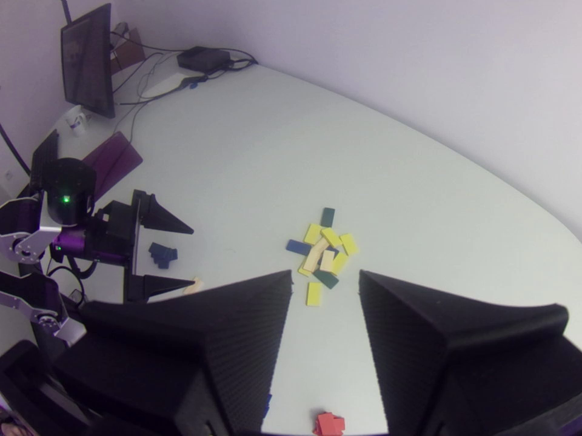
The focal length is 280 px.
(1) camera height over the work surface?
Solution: ~45.2 centimeters
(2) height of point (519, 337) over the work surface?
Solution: ~39.8 centimeters
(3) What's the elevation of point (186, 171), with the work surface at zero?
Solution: ~0.0 centimeters
